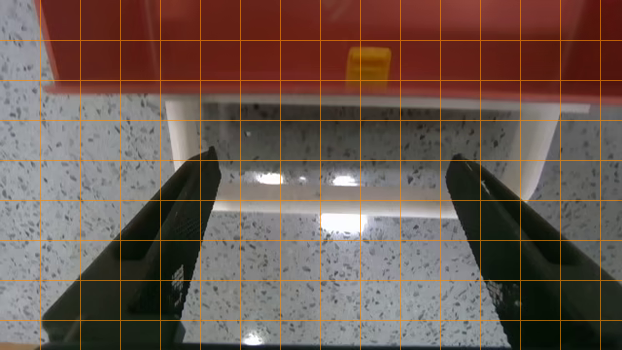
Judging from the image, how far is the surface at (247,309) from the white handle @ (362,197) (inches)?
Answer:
~4.4 inches
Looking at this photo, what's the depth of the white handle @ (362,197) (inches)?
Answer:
~5.4 inches
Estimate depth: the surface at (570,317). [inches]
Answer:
~2.5 inches
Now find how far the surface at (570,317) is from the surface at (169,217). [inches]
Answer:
~3.8 inches
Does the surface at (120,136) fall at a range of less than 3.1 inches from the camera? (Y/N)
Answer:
N
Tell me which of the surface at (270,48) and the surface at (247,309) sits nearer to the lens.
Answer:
the surface at (270,48)
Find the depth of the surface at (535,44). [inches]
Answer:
~5.6 inches
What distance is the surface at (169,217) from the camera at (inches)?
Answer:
~3.4 inches
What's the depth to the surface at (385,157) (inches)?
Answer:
~6.4 inches
